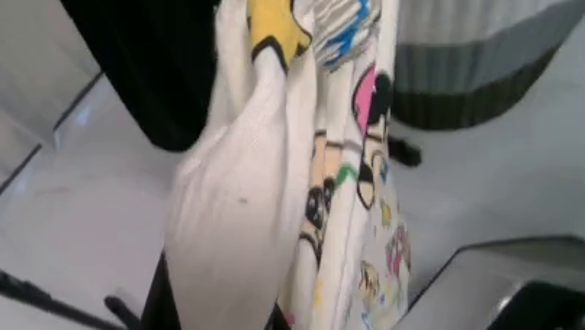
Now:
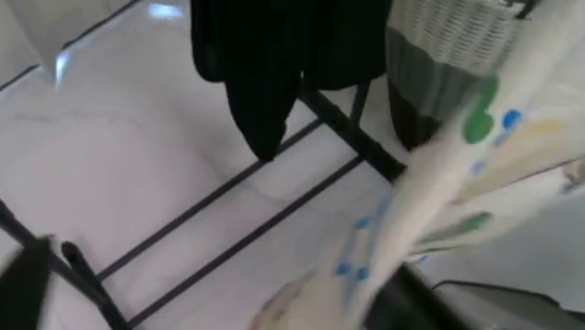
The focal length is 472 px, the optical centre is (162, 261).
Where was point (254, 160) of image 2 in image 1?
hidden
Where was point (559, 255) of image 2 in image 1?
out of view
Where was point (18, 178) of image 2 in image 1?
[50, 249]
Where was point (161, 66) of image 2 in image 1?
hidden
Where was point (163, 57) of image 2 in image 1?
hidden
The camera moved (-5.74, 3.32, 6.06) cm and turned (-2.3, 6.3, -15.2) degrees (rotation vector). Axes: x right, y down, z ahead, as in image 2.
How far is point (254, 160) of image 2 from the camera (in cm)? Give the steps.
Same point in image 1: hidden, so can't triangulate
Estimated depth ≈ 118.0 cm
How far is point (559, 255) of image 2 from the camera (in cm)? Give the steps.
Same point in image 1: out of view, so can't triangulate
Estimated depth ≈ 93.1 cm
